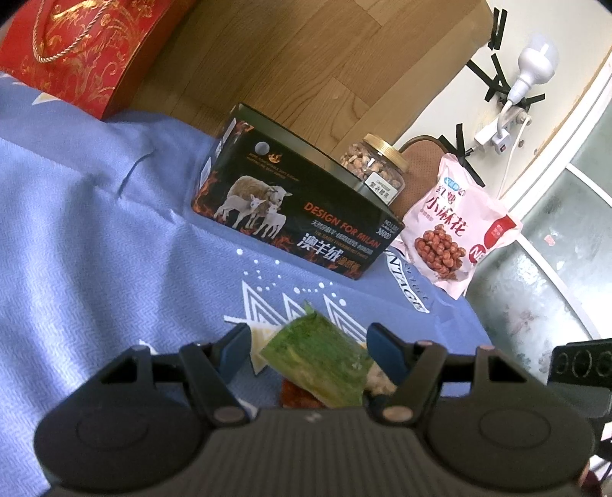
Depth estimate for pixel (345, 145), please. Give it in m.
0.459m
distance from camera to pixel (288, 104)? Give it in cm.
38.2cm
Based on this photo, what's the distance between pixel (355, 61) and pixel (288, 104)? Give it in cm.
12.6cm
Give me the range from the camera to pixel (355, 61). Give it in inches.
13.8in
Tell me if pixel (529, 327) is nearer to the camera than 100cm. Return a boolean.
true
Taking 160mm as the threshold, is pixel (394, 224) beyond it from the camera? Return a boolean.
true
